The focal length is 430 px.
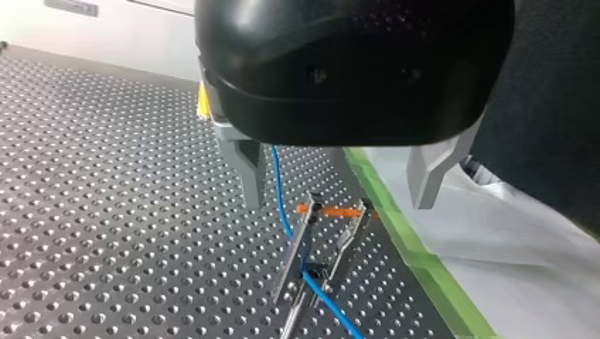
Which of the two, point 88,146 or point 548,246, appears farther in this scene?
point 548,246

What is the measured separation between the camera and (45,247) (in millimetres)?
342

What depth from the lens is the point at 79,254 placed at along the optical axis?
34.4 cm

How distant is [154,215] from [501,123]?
26.64 inches

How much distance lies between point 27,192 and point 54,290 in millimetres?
128

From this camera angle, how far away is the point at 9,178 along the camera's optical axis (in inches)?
15.73

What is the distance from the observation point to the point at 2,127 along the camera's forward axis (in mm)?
469

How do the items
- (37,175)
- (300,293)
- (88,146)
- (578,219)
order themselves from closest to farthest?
(300,293)
(37,175)
(88,146)
(578,219)

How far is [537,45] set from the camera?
0.763 meters

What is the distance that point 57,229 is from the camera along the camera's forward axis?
36.2 centimetres

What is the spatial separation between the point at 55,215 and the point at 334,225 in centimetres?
27.7

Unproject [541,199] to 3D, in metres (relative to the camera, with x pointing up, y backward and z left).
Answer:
(-0.031, -0.782, -0.428)

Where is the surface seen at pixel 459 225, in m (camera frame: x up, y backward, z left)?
(-0.059, -0.596, -0.213)

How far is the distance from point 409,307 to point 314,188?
20.5 cm

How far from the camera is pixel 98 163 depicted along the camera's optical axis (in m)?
0.465

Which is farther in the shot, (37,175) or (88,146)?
(88,146)

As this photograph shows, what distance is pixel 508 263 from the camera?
537 millimetres
